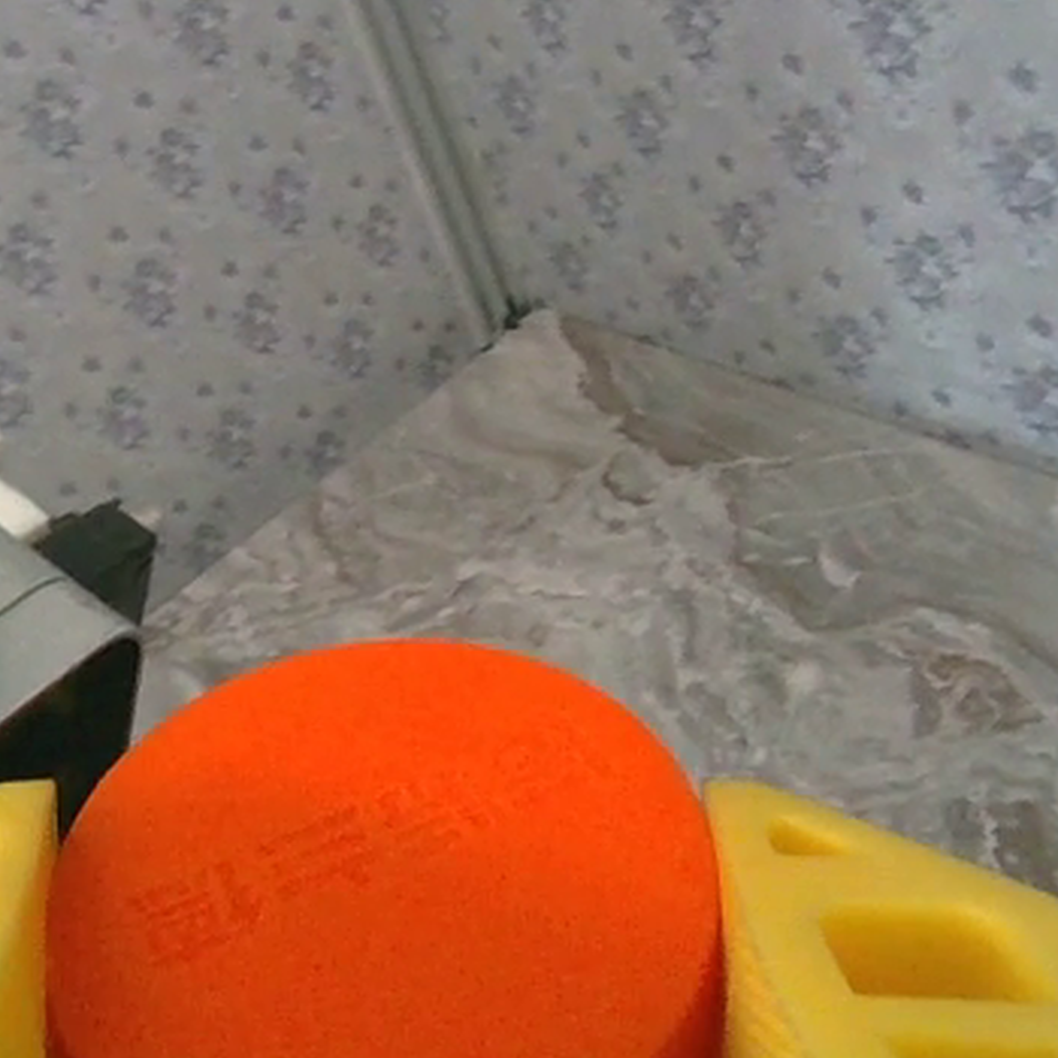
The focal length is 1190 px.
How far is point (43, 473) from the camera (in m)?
0.782
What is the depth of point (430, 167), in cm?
87.4
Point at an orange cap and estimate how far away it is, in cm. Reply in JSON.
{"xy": [391, 890], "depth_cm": 7.7}
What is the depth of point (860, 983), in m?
0.071
